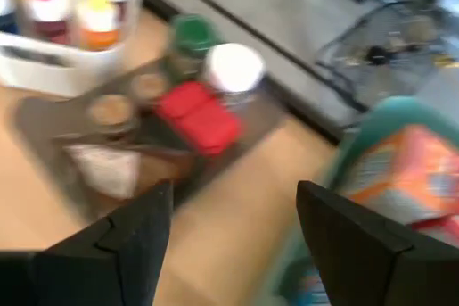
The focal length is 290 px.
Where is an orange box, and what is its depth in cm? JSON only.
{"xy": [401, 179], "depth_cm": 21.9}
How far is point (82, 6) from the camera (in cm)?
24.9
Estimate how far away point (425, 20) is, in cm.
129.3
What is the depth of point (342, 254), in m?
0.077
